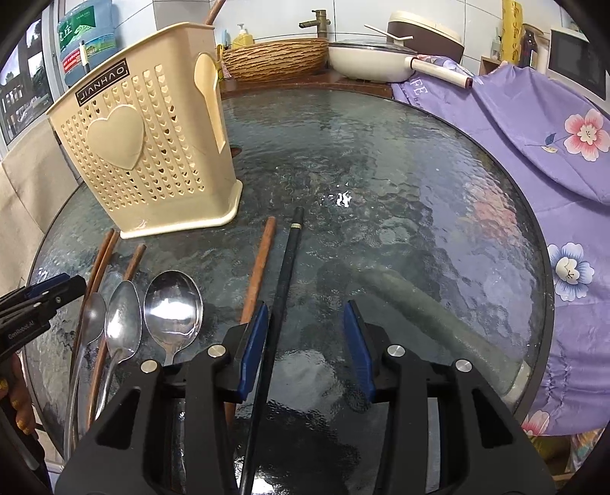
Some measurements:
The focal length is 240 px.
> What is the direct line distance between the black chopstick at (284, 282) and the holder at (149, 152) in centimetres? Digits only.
13.3
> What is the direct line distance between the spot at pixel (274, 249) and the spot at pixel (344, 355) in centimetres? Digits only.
8.8
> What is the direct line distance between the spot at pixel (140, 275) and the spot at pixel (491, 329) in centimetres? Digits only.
26.9
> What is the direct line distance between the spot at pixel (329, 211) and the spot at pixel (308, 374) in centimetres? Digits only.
12.7
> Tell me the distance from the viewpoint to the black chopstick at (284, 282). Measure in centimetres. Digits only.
14.9
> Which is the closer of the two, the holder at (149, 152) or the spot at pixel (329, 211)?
holder at (149, 152)
